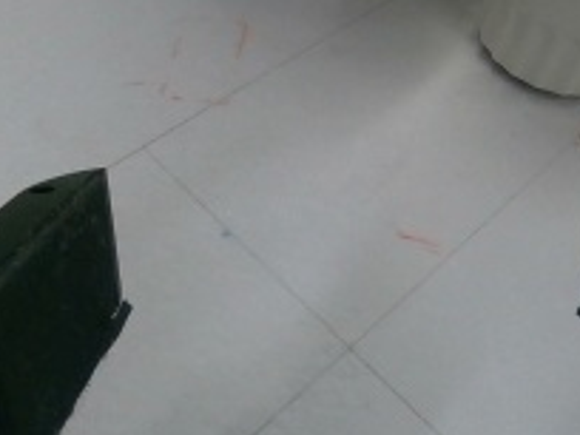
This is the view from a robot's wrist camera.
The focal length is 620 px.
i need the depth for the spot at pixel x=103, y=123
Measure in millimeters. A rough figure will do.

205 millimetres

I want to know how far the spot at pixel x=89, y=393 is from the camera. Measure in millimeters. A rough figure will do.

153 millimetres

Can you see whether the spot at pixel x=308, y=7 or the spot at pixel x=558, y=379 is farther from the camera?

the spot at pixel x=308, y=7

camera to the spot at pixel x=86, y=35 distance pls
Measure in millimeters. A rough figure will do.

228 millimetres

What is the distance between the camera and the spot at pixel x=368, y=328, in millimeters? A rough figure will do.

167 millimetres

Camera-to-spot at pixel x=297, y=214 range, in millimeters? A rough figure will do.

189 millimetres

Find the distance between the spot at pixel x=308, y=7 and the spot at pixel x=103, y=123. Measure in millimeters. A rough figure will do.

93 millimetres

Between the spot at pixel x=558, y=379 and the spot at pixel x=368, y=328, how far is it, in millimeters? A rough figure will do.

53 millimetres

